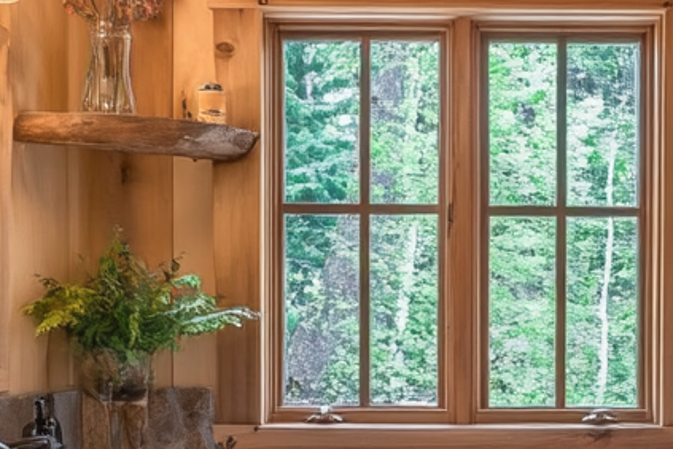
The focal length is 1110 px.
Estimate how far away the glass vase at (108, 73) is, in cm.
270.3
